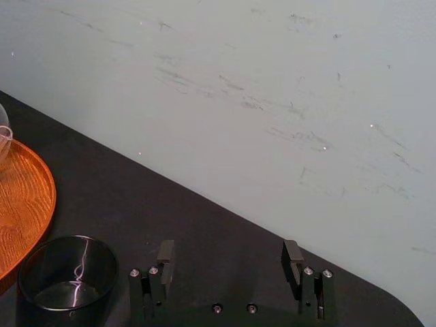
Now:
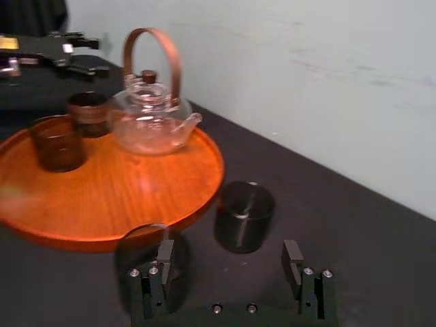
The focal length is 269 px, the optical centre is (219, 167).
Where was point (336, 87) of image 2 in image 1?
[206, 105]
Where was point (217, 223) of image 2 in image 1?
[20, 313]
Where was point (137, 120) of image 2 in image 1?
out of view
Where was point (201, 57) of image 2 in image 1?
[41, 47]
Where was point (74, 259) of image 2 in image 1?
out of view
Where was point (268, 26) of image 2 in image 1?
[128, 22]
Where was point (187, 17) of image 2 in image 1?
out of view
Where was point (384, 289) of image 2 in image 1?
out of view
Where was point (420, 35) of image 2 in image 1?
[285, 61]
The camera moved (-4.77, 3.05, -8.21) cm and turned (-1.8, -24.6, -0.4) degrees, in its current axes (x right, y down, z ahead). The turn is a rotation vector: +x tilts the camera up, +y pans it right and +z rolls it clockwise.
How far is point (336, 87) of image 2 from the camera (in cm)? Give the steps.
Same point in image 1: (206, 105)
Lens distortion: small
Corrected for the turn = (206, 105) rotated by (1.8, 24.6, 0.4) degrees = (328, 91)
Parallax in x = 328 - 336 = -8 px, too small to triangulate
Depth by eye ~ 44.8 cm
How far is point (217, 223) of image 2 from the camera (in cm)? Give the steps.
Same point in image 1: (20, 313)
Lens distortion: small
Corrected for the turn = (20, 313) rotated by (1.8, 24.6, 0.4) degrees = (163, 277)
Parallax in x = 163 - 217 = -54 px
Pixels from centre = 163 - 219 = -56 px
Depth = (focal length * move right - pixels from centre * move ahead) / parallax = (269 * (-4.77) - (-56) * (-8.21)) / (-54) = (-1283.13 - 459.76) / (-54) = -1742.89 / (-54) = 32.3 cm
